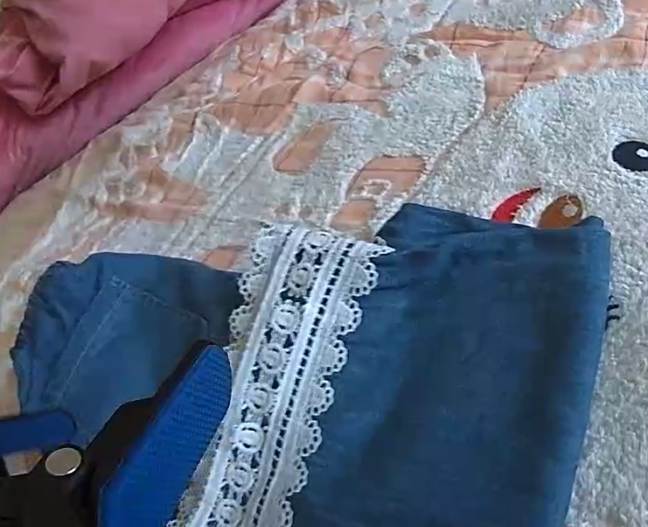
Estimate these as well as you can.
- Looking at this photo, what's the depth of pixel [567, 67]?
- 32.9 cm.
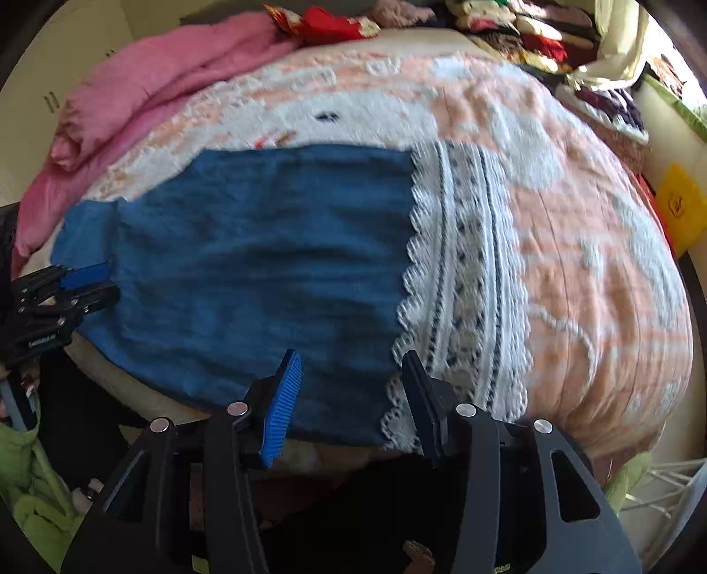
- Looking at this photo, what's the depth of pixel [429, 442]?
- 6.9 cm.
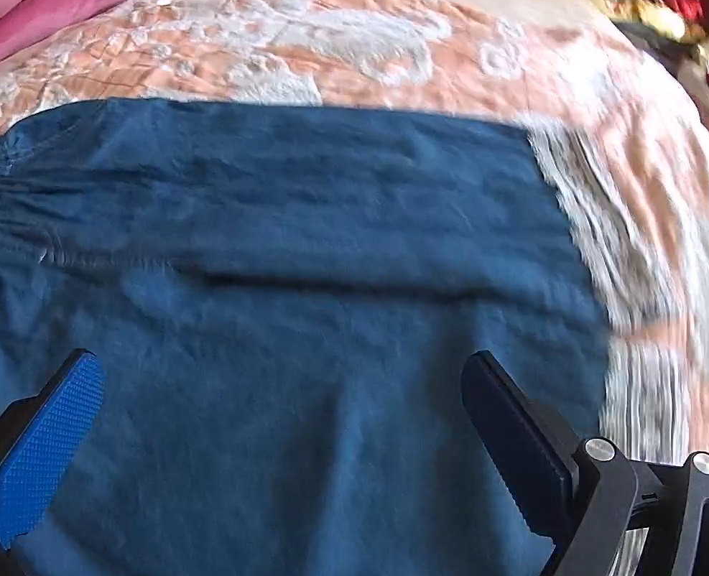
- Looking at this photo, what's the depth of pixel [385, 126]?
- 32.2 cm.
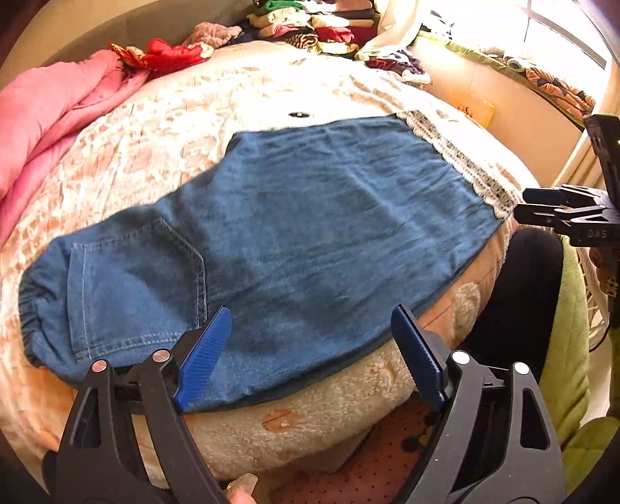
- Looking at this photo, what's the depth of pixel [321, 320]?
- 14.9 cm.
